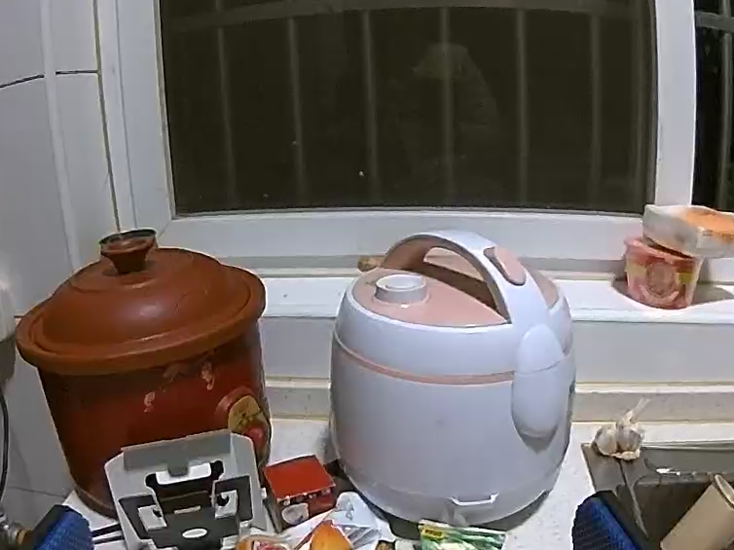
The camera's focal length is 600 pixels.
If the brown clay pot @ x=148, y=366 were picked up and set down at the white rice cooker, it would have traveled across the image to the right.
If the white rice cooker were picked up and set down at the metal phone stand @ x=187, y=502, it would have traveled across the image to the left.
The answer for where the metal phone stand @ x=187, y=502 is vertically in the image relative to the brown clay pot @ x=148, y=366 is down.
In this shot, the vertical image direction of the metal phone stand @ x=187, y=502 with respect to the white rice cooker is down.
